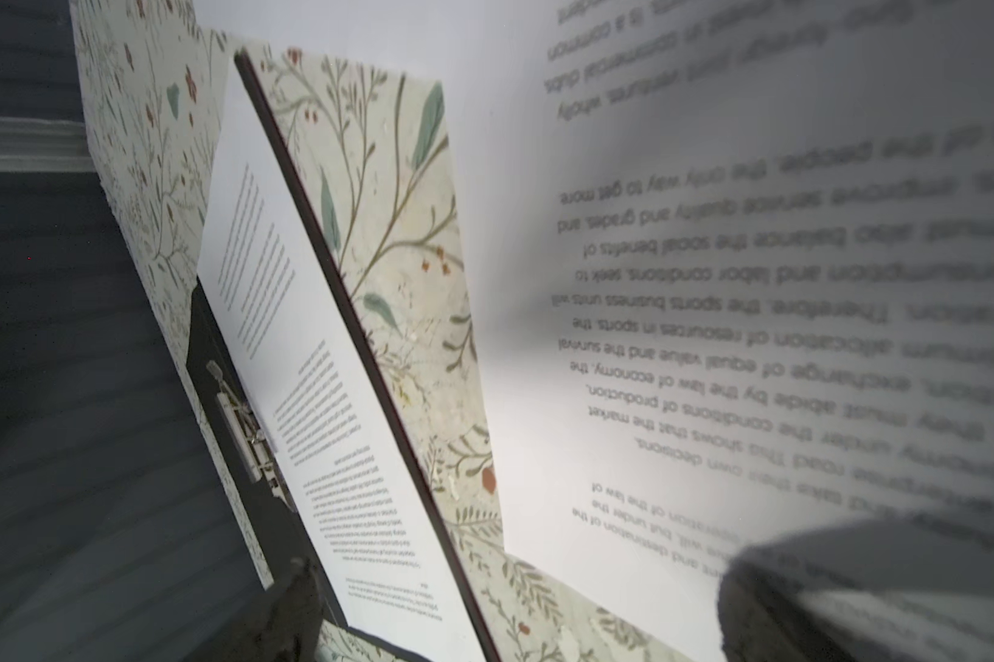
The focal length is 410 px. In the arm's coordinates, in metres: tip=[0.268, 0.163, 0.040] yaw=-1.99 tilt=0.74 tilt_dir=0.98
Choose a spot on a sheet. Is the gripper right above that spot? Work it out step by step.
Sheet: pixel (277, 315)
Going straight down, the gripper lands at: (595, 513)
Offset right in the image ≈ -0.216 m
Offset up in the image ≈ 0.019 m
Image right, in the arm's axes = (cos(yaw), sin(yaw)) = (cos(-1.99), sin(-1.99)) = (-0.407, -0.913)
Image up, in the arm's axes = (-sin(yaw), cos(yaw)) = (0.913, -0.407)
Move = offset right × image right + offset up × image up = -0.216 × (-0.407, -0.913) + 0.019 × (0.913, -0.407) = (0.105, 0.189) m
Goal = tip + move = (0.268, 0.163) + (0.105, 0.189) = (0.373, 0.352) m
Distance to move = √(0.105² + 0.189²) = 0.216 m
Lined up (within 0.02 m)? 0.216 ≥ 0.02, so no
